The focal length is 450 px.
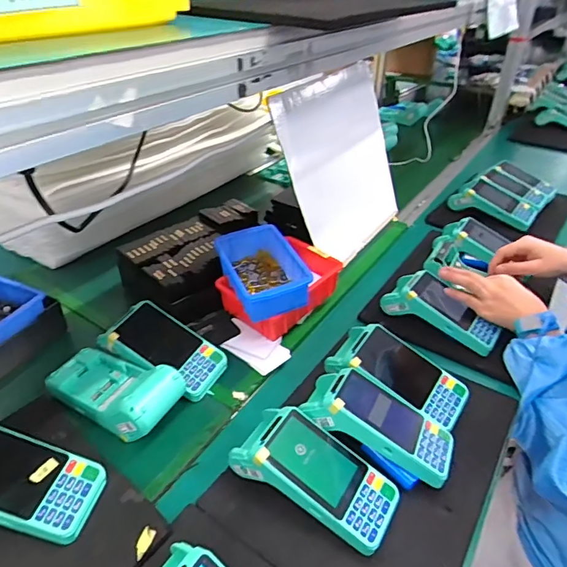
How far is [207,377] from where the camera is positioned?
575mm

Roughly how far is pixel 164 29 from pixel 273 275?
13.35 inches

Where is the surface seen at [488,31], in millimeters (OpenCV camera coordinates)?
(547, -671, 1191)

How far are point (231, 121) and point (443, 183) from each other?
57.4 centimetres

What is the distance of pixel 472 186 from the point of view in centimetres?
103.1

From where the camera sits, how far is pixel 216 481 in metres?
0.490

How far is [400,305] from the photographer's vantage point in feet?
2.297

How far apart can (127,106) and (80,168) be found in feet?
1.942

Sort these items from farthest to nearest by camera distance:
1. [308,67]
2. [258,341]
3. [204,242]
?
[204,242] > [258,341] > [308,67]

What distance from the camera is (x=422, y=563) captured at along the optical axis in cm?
43.0

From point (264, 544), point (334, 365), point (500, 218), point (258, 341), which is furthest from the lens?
point (500, 218)

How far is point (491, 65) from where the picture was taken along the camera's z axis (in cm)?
171.2

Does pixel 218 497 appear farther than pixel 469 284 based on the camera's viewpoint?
No

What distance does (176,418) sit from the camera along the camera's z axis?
562 millimetres

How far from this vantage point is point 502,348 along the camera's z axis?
656mm

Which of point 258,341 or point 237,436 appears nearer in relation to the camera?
point 237,436

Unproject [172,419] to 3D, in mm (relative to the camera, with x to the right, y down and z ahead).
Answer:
(-139, 171, 561)

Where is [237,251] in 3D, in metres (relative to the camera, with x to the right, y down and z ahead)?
(-0.070, -0.049, 0.680)

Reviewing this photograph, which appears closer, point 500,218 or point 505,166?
point 500,218

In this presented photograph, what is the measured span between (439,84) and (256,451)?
6.275 feet

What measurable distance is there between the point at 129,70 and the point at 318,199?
0.618 meters

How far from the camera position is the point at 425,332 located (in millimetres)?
692

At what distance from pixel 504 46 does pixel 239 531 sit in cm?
186.9
